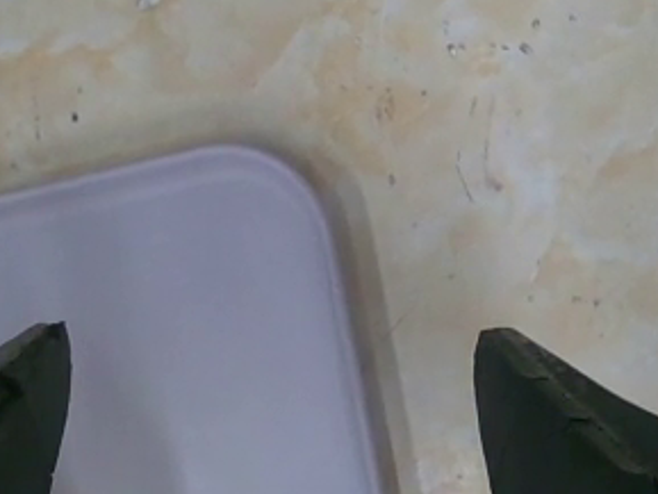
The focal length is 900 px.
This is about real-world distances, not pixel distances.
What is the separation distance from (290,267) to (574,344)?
0.284 feet

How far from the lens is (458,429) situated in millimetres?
265

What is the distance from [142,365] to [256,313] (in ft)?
0.142

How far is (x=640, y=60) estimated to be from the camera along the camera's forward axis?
0.252 m

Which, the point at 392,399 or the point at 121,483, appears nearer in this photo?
the point at 392,399

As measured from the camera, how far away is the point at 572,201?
257 millimetres

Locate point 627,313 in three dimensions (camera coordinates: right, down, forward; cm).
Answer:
(8.3, 1.8, 25.3)

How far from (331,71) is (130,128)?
0.069 meters

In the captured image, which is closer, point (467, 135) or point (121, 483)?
point (467, 135)

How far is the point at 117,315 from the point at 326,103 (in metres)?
0.097

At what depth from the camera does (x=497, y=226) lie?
262mm

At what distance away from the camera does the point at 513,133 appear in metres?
0.261

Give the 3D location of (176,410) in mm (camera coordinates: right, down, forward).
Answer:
(-49, 53, 286)

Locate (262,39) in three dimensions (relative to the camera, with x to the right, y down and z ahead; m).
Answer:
(-0.021, -0.065, 0.280)

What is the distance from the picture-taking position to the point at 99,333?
11.50 inches

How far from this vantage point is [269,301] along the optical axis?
27.7 cm

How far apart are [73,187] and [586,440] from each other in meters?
0.227

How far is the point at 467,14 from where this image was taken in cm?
26.4

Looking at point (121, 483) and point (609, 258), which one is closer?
point (609, 258)

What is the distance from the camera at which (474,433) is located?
0.264 meters

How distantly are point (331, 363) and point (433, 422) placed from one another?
0.035 metres
